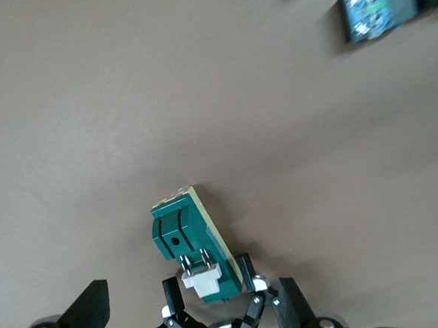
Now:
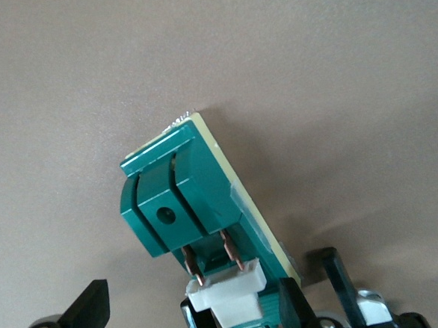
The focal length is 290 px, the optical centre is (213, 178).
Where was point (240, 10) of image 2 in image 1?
[216, 142]
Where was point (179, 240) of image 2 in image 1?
[180, 252]
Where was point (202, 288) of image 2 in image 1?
[190, 277]
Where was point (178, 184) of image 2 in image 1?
[182, 227]
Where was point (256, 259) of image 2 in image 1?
[217, 263]
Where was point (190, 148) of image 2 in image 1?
[188, 208]
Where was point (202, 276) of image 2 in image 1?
[190, 270]
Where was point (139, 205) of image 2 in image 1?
[162, 235]
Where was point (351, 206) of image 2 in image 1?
[269, 237]
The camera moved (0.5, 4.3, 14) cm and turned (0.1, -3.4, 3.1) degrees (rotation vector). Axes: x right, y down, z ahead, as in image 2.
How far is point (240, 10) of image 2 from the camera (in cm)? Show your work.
In image 1: (216, 142)
Lens distortion: small
Without the rotation = (216, 142) rotated by (-0.1, 3.4, -3.1) degrees = (231, 142)
Shift in y = 142 - 10 = 132 px
Pixels from centre = 142 - 178 = -36 px
Depth = (focal length · move down - pixels from centre · move ahead) / shift = (290 · 4.3 - (-36) · 14) / 132 = (1247 - (-504)) / 132 = 1751 / 132 = 13.3 cm
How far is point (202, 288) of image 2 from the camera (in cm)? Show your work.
In image 1: (190, 277)
Lens distortion: small
Without the rotation = (190, 277) rotated by (-0.1, 3.4, -3.1) degrees = (213, 278)
Shift in x = 213 - 202 = 11 px
Pixels from centre = 213 - 213 = 0 px
Depth = (focal length · move right - pixels from centre · move ahead) / shift = (290 · 0.5 - 0 · 14) / 11 = (145 - 0) / 11 = 145 / 11 = 13.2 cm
